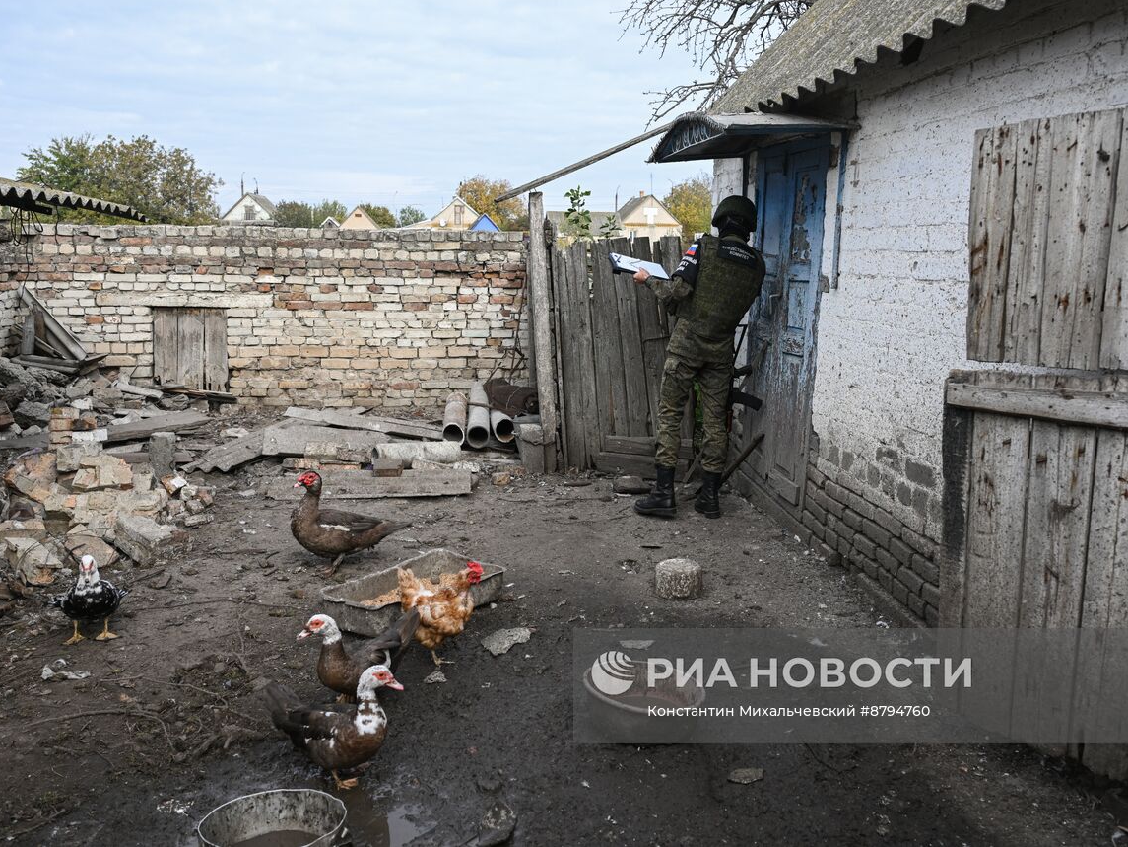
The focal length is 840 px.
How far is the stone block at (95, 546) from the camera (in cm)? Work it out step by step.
Edge pixels: (64, 539), (120, 557)
Real size ≈ 41.4 cm
Apparent size = √((120 - 64)² + (557 - 539)²) = 59 px
Depth = focal length · real size / apparent size = 840 · 41.4 / 59 = 589.4 cm
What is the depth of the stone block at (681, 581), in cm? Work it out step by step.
Edge pixels: (654, 578), (702, 578)
Real size ≈ 30.4 cm
Apparent size = 702 - 654 = 48 px
Depth = focal length · real size / apparent size = 840 · 30.4 / 48 = 532.0 cm
